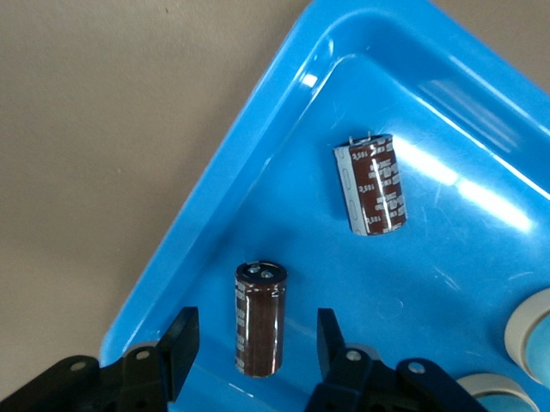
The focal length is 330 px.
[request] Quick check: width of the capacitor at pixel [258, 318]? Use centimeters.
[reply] 2.6 centimeters
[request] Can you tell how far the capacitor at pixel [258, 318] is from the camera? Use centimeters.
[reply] 17.4 centimeters
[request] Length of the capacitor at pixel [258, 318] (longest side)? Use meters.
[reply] 0.063 meters
